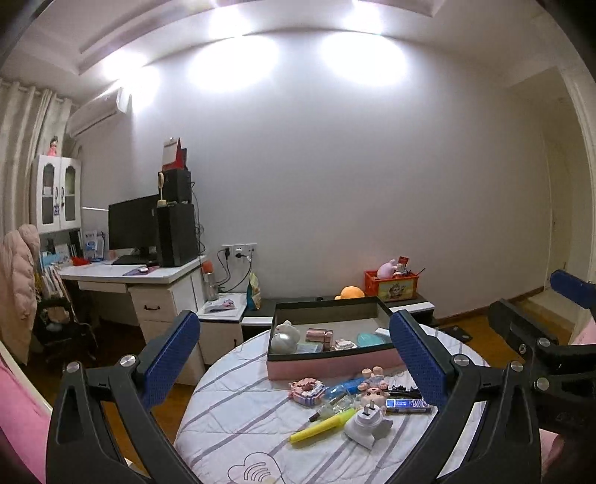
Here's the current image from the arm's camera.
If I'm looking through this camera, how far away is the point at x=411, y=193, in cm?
Roughly 144.9 cm from the viewpoint.

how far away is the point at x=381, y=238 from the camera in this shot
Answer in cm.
Estimated at 149.8 cm.

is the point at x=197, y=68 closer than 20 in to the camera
nope

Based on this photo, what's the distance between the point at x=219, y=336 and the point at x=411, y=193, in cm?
My estimate is 156.0 cm.

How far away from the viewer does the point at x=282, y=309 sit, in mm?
About 578 mm.

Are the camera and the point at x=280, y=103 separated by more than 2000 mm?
nope

